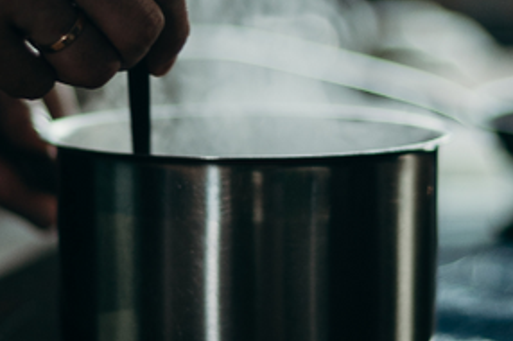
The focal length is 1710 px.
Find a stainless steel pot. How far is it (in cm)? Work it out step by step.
Position in the image: (252, 241)
Endpoints: (61, 241), (434, 244)
Size in pixels = sqrt((434 - 61)^2 + (244 - 241)^2) = 373 px
Physical size ≈ 16.0 cm
Depth = focal length * physical size / size in pixels = 1710 * 16.0 / 373 = 73.4 cm
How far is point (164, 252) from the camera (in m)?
0.732
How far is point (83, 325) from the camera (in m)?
0.764
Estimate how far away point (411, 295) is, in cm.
75.8
